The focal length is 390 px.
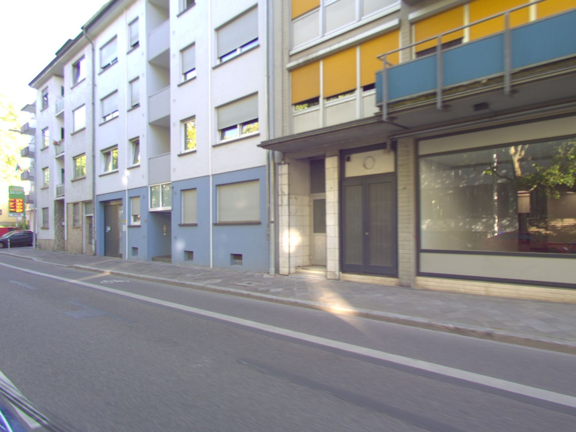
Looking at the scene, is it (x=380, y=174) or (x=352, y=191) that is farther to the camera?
(x=352, y=191)

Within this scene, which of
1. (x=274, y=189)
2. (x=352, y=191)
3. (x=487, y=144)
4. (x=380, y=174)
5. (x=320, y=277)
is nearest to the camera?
(x=487, y=144)

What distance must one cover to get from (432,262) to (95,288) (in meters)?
9.13

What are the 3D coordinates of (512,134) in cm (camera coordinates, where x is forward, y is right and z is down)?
(739, 439, -155)

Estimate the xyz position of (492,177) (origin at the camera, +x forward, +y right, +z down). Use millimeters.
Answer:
(12534, 6748, -1226)

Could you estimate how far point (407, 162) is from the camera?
29.1ft

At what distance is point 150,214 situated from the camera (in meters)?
18.2

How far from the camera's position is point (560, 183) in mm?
17512

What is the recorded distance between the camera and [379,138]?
940cm

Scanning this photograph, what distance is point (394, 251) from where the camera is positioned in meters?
9.18

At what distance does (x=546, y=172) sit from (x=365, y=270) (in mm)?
9210

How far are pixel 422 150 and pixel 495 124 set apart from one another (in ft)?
5.19

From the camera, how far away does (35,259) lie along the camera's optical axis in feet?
76.6

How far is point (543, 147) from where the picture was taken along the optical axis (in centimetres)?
764

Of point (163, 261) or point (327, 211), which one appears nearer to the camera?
point (327, 211)

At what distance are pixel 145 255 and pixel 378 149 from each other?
501 inches

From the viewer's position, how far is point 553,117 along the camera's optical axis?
22.8 ft

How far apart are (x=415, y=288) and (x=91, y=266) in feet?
47.7

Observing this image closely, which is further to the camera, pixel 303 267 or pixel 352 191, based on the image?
pixel 303 267

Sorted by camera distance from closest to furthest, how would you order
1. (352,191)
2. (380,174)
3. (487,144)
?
1. (487,144)
2. (380,174)
3. (352,191)

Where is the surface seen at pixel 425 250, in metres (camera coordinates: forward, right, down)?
(8.67, 3.13, 0.75)

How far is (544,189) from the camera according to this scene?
18.2 metres

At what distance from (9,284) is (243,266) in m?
7.18
